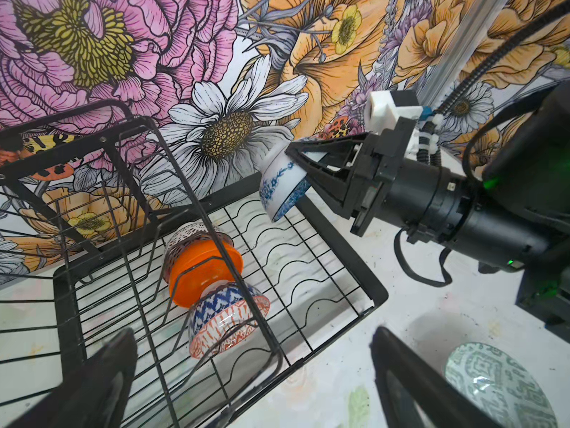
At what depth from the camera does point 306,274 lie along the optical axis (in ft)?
1.361

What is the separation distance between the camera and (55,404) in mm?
55

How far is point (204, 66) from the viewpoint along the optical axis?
1.035ft

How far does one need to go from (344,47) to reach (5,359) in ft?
2.324

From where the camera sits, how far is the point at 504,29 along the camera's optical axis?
539 mm

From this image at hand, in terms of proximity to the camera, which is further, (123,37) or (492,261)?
(123,37)

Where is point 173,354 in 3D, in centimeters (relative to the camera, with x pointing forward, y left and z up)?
(34.2, 16.6, -19.4)

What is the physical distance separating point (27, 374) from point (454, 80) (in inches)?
39.21

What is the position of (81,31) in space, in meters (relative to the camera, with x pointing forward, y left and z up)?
(0.220, 0.213, 0.179)

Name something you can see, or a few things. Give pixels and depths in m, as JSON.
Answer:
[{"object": "plain orange bowl", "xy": [203, 270], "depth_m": 0.325}, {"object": "patterned bowl", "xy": [229, 326], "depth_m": 0.279}, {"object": "white-blue floral bowl", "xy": [277, 189], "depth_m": 0.262}]

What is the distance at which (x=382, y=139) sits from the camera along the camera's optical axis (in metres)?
0.201

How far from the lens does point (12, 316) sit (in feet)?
1.106

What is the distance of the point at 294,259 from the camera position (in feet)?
1.397

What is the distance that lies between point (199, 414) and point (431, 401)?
1.135 feet

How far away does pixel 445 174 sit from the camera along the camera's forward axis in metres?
0.207

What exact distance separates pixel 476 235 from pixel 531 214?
3.4 cm

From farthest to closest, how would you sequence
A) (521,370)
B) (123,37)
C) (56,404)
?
(521,370), (123,37), (56,404)

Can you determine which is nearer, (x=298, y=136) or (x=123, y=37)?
(x=123, y=37)
